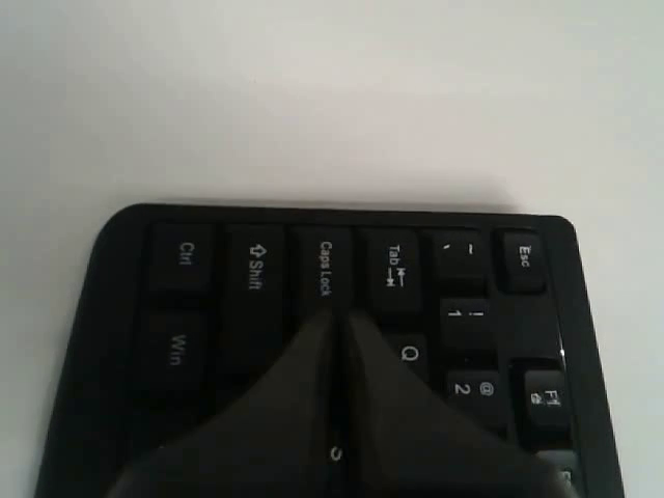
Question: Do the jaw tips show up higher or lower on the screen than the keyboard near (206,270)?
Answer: Lower

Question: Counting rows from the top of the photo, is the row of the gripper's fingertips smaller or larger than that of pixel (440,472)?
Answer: Smaller

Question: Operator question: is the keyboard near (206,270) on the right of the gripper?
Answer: No

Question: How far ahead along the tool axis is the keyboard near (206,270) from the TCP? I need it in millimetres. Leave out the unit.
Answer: 21

